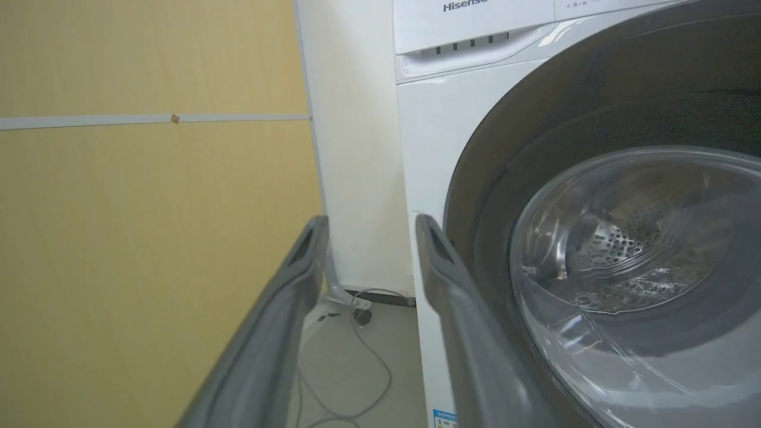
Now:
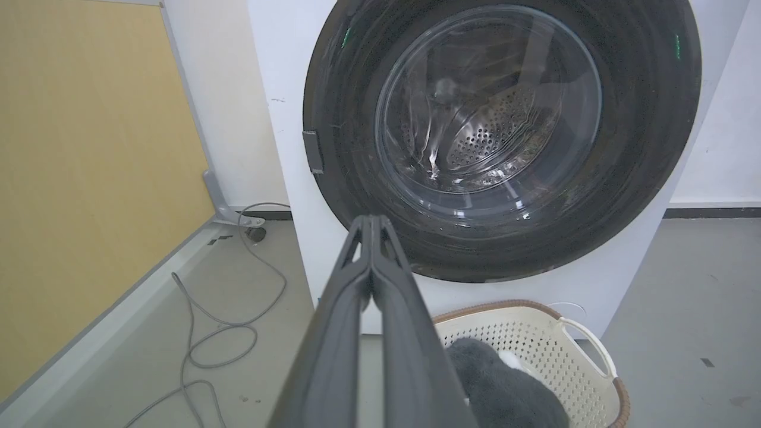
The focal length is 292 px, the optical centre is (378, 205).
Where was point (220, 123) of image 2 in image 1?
[342, 211]
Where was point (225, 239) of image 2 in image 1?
[333, 317]
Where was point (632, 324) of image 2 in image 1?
out of view
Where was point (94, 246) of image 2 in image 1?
[235, 316]
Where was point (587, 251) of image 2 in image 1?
out of view
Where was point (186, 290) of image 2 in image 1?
[297, 368]
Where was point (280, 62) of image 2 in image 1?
[423, 180]
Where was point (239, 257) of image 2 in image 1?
[346, 339]
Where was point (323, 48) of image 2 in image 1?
[468, 172]
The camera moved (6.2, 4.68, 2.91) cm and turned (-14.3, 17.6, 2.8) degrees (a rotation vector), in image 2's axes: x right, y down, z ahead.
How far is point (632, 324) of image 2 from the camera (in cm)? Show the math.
Match in image 1: out of view, so can't triangulate
Depth ≈ 65.9 cm
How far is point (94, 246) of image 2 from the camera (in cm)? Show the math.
Match in image 1: (235, 316)
Lens distortion: too large to triangulate
Depth ≈ 69.1 cm
